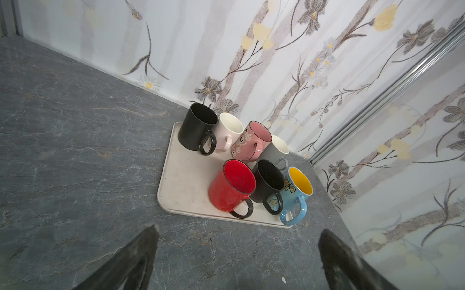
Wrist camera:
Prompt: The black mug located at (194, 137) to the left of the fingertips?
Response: yes

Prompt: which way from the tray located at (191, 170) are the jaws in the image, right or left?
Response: right

